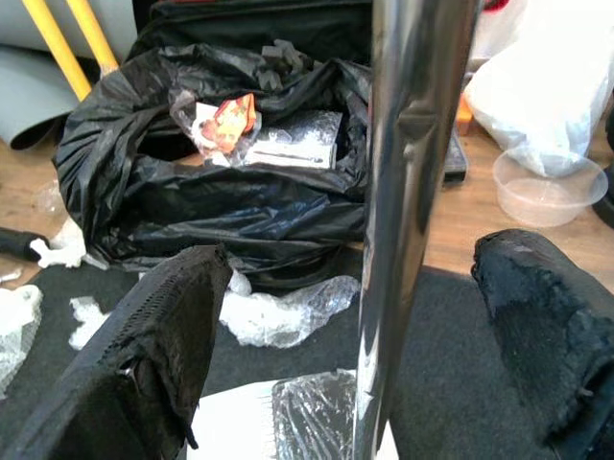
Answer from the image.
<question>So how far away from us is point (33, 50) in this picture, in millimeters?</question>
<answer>About 954 mm.</answer>
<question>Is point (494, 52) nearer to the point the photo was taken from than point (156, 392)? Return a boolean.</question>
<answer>False</answer>
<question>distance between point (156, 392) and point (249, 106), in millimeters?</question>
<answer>About 636 mm.</answer>
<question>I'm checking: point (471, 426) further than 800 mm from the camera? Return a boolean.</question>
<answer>False</answer>
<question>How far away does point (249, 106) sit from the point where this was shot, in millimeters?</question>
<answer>About 654 mm.</answer>
